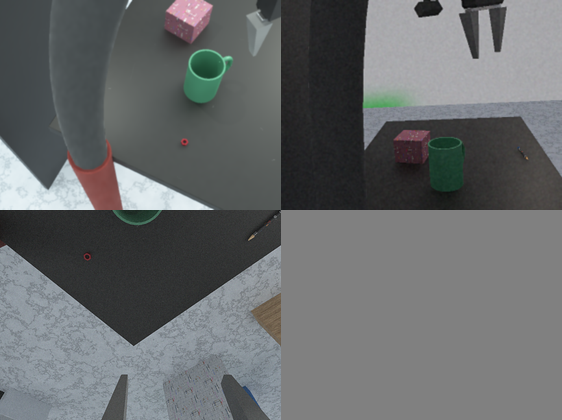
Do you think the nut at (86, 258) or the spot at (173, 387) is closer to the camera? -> the nut at (86, 258)
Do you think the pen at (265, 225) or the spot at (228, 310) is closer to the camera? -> the pen at (265, 225)
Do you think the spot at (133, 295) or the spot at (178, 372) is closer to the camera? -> the spot at (133, 295)
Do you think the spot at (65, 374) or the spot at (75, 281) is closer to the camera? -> the spot at (75, 281)
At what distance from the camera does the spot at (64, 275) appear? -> 38.6 cm
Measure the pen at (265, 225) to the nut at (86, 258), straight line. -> 33.9 cm
